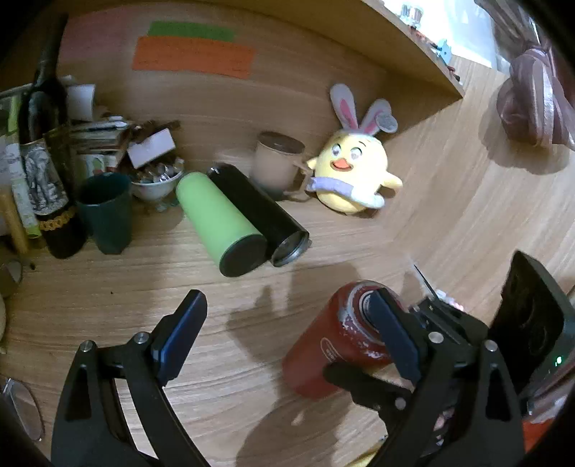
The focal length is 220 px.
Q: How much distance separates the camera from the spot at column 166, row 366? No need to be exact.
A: The distance between the lens and the spot at column 166, row 366 is 6 cm.
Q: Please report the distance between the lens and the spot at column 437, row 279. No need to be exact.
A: The distance from the camera to the spot at column 437, row 279 comes out to 37 cm.
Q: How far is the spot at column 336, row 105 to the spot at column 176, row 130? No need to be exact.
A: The actual distance between the spot at column 336, row 105 and the spot at column 176, row 130 is close to 33 cm.
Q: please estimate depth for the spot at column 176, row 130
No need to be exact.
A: Looking through the camera, the spot at column 176, row 130 is about 33 cm away.
